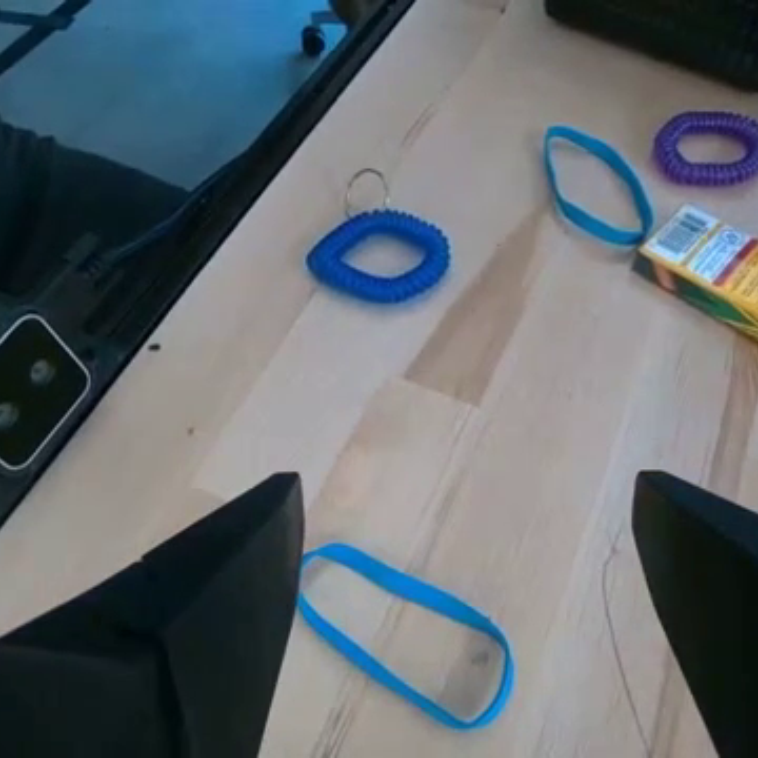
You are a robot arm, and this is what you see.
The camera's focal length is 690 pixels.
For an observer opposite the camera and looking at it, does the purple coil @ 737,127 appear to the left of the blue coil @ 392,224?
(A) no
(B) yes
B
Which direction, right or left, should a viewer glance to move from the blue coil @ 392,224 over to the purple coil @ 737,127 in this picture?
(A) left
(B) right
B
